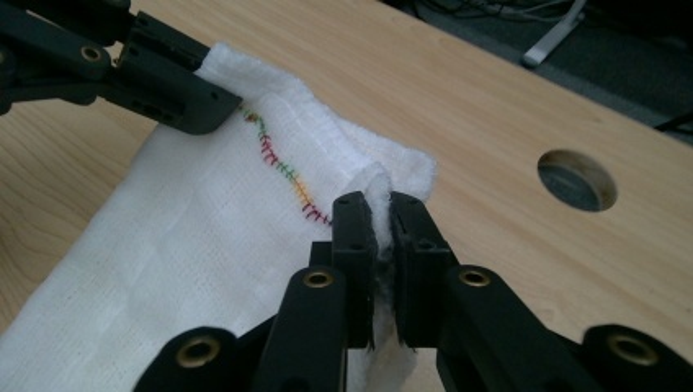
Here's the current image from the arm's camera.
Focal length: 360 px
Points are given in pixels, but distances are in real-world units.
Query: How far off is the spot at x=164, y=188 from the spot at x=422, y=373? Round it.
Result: 0.14 meters
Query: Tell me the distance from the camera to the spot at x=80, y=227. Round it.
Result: 0.18 meters
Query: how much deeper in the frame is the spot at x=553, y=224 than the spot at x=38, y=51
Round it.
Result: 0.11 meters
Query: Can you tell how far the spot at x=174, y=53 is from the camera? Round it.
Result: 0.11 meters
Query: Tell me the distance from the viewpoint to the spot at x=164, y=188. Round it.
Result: 0.15 meters
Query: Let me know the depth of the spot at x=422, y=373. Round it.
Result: 0.15 meters
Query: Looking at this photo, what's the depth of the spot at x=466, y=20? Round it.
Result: 1.55 meters
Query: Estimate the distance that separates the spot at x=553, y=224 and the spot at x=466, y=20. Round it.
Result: 1.61 meters
